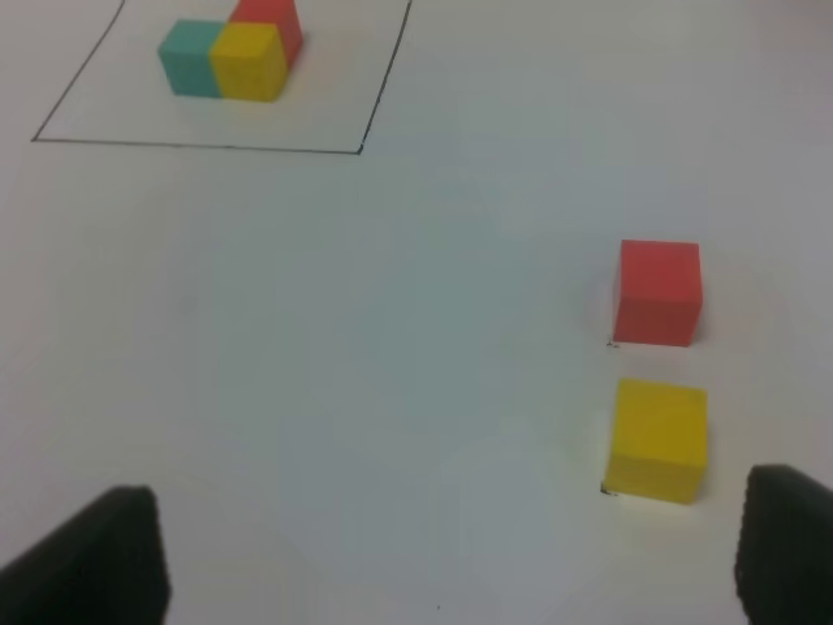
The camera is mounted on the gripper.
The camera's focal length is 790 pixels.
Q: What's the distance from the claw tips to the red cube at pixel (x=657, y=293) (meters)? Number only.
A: 0.311
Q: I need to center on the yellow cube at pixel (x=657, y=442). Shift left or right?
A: right
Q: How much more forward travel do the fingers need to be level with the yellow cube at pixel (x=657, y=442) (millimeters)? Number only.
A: 202
